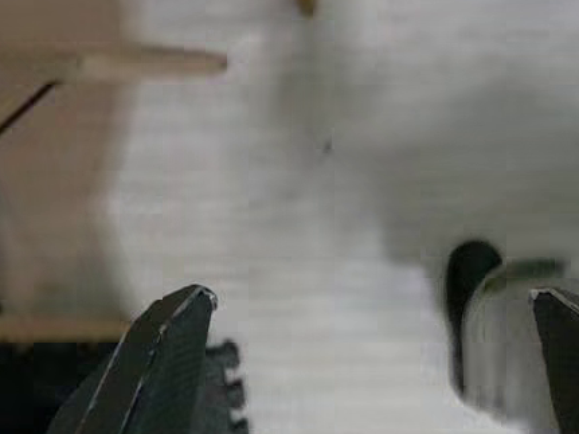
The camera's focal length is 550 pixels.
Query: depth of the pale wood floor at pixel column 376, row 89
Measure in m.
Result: ~0.641 metres
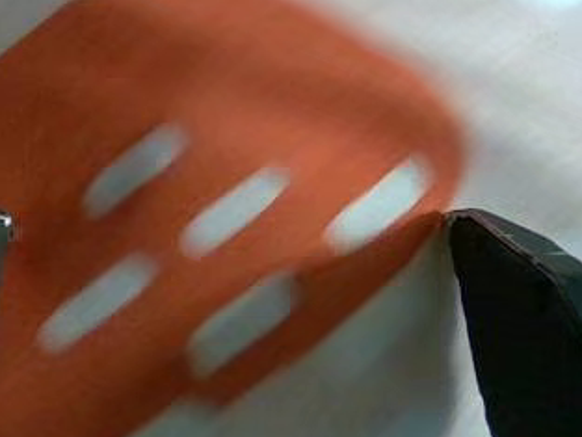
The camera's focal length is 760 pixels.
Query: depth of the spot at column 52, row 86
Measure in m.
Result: ~0.106 metres
